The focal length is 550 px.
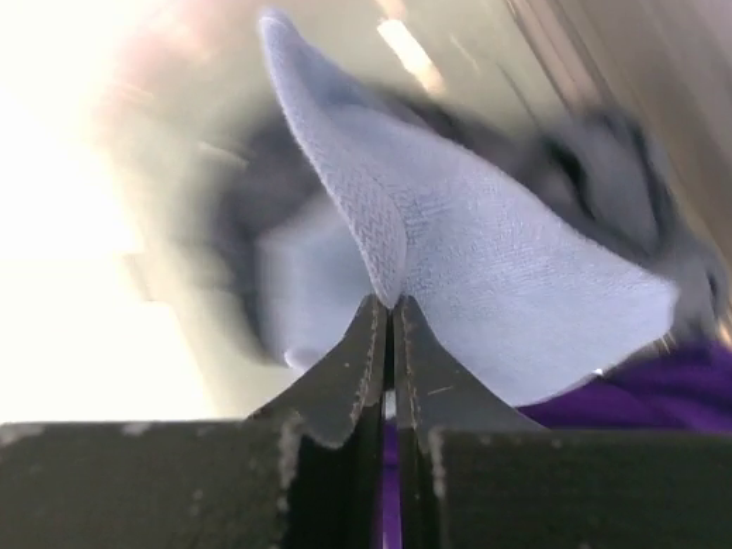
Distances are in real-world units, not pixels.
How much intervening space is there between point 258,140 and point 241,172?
0.026 metres

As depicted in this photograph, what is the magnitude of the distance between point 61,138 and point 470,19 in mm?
296

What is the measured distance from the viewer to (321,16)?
1.262 feet

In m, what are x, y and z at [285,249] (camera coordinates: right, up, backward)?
(-0.055, 0.018, -0.379)

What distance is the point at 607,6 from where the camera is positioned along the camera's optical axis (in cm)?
34.9

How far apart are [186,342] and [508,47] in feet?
1.003

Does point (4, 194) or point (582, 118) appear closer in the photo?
point (582, 118)

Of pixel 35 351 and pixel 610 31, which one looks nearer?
pixel 610 31

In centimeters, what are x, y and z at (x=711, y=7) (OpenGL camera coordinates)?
(21.1, 16.3, -33.5)

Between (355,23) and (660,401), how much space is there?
1.045ft

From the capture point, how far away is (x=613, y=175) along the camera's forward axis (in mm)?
324

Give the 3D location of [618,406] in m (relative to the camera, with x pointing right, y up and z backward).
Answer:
(0.156, -0.081, -0.341)

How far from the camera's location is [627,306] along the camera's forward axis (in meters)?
0.206

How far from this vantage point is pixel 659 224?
0.318m

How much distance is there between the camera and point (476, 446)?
0.123ft

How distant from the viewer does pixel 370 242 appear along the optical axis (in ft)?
0.486

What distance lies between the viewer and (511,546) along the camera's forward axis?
3.3 centimetres

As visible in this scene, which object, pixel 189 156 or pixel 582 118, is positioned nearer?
pixel 582 118

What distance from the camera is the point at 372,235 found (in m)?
0.149

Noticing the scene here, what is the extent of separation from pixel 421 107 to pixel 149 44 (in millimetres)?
179

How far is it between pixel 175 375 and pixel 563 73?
13.11 inches
